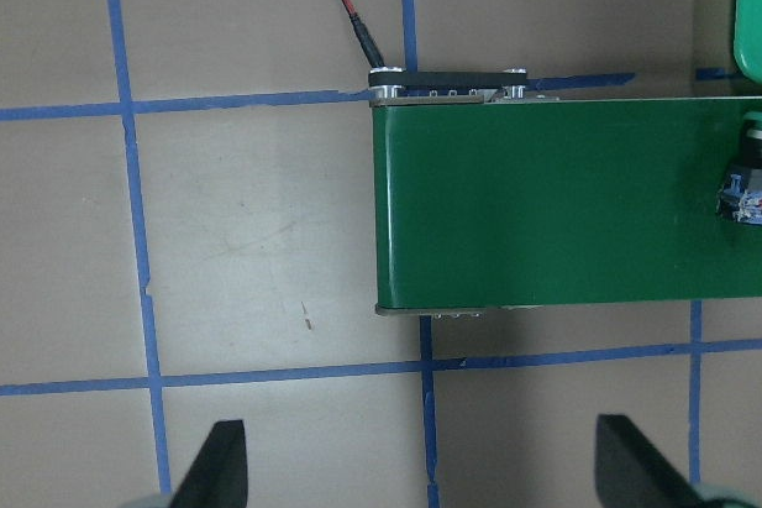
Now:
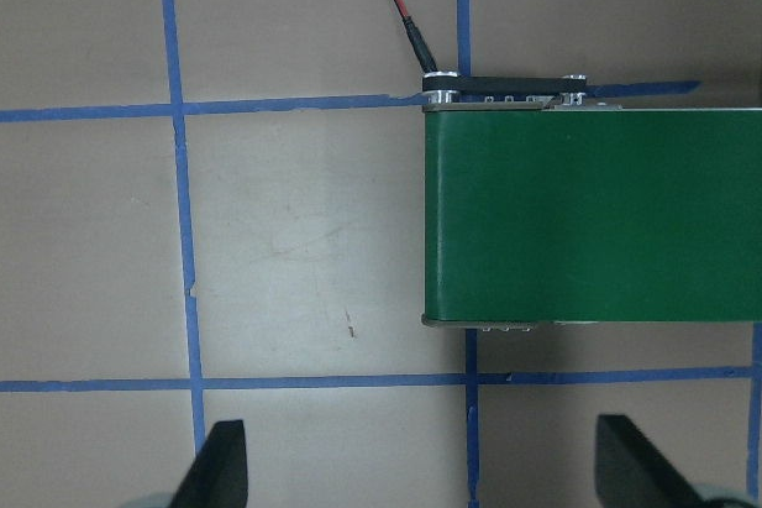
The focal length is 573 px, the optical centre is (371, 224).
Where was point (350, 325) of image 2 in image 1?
[306, 318]
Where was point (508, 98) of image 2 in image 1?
[452, 92]
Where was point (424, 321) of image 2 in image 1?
[378, 311]
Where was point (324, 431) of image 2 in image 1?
[284, 424]
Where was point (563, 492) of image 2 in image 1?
[518, 471]
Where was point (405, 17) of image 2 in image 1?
[352, 14]
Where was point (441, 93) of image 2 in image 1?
[387, 88]
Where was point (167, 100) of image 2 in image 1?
[116, 99]
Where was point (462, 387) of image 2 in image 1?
[418, 374]
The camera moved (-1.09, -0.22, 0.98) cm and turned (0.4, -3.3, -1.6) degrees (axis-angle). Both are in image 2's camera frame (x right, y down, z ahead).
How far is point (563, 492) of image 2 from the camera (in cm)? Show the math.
In image 1: (518, 471)
Lens distortion: small
Corrected for the turn = (518, 471) rotated by (-0.4, 3.3, 1.6) degrees = (547, 484)
Parallax in x = 547 - 563 = -16 px
Pixels from centre = 547 - 371 = 176 px
Depth = (focal length * move right - pixels from centre * move ahead) / parallax = (573 * (-1.09) - 176 * 0.98) / (-16) = (-624.57 - 172.48) / (-16) = -797.05 / (-16) = 49.8 cm
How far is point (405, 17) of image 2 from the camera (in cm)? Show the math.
In image 1: (352, 14)
Lens distortion: small
Corrected for the turn = (352, 14) rotated by (-0.4, 3.3, 1.6) degrees = (391, 19)
Parallax in x = 391 - 405 = -14 px
Pixels from centre = 391 - 371 = 20 px
Depth = (focal length * move right - pixels from centre * move ahead) / parallax = (573 * (-1.09) - 20 * 0.98) / (-14) = (-624.57 - 19.6) / (-14) = -644.17 / (-14) = 46.0 cm
